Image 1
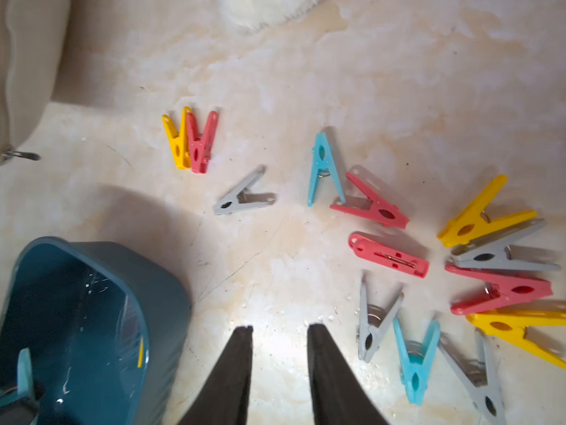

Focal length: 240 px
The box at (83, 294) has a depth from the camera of 10.4 inches.
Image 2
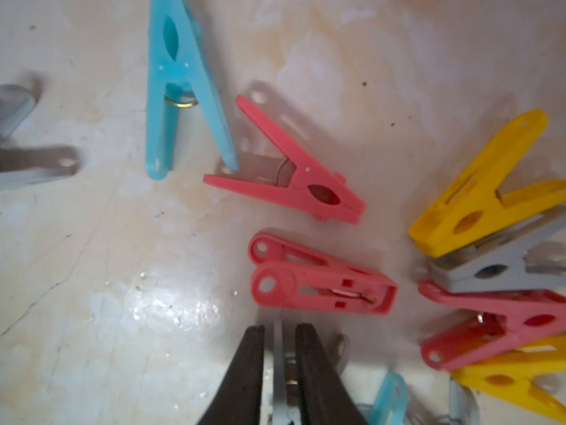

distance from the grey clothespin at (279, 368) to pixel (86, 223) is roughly 3.6 inches
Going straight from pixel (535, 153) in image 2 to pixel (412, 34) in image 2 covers 2.5 inches.
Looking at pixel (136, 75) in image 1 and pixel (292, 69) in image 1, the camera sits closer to pixel (292, 69) in image 1.
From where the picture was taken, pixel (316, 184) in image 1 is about 8.0 inches away.
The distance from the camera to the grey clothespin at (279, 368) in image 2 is 3.7 inches.
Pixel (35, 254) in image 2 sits 3.7 inches from the camera.
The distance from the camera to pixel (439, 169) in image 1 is 7.1 inches.
